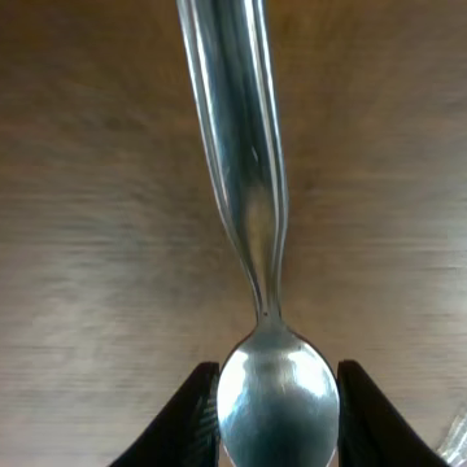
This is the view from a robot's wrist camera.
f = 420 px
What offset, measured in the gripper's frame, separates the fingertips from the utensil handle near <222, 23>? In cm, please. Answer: 1 to the left; 7 up; 1 forward
